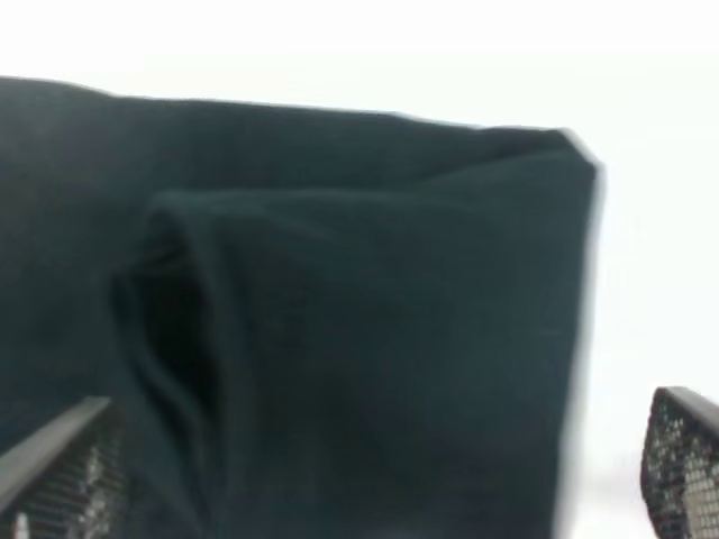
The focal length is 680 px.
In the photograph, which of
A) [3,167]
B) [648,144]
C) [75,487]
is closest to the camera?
[75,487]

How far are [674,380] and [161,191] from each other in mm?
250

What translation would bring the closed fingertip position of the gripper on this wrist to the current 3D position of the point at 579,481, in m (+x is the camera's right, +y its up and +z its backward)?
(0.099, -0.069, -0.203)

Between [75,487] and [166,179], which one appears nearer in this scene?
[75,487]

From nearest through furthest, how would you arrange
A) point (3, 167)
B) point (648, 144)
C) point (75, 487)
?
point (75, 487) → point (3, 167) → point (648, 144)

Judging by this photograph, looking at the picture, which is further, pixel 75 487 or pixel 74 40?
pixel 74 40

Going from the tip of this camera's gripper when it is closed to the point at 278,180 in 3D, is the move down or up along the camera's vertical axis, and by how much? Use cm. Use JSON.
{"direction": "up", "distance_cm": 6.6}

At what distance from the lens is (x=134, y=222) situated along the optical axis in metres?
0.265

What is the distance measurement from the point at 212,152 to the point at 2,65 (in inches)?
3.14

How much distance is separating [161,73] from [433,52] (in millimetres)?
109

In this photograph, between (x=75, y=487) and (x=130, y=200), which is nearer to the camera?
(x=75, y=487)

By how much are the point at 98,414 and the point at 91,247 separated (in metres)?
0.160

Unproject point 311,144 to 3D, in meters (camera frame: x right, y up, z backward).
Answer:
(-0.020, 0.051, -0.275)

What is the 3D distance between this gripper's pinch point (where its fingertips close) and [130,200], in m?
0.180

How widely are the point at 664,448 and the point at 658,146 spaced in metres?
0.226

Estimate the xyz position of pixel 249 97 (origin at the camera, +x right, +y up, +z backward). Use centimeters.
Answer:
(-4.4, 6.9, -27.2)

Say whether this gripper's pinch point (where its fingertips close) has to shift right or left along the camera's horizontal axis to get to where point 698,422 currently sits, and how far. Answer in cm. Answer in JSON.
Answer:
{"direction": "right", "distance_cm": 5.1}

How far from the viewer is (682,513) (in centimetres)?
11.6

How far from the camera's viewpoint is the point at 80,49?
256 mm

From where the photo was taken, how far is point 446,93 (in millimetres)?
288

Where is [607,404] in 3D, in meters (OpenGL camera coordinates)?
(0.115, -0.063, -0.323)

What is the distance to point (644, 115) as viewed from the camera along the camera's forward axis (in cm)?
30.9

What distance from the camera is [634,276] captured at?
0.318m

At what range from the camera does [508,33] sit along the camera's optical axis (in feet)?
0.954

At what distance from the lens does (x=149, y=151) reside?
265 millimetres

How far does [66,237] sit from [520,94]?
19.3 centimetres

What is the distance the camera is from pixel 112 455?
124 millimetres
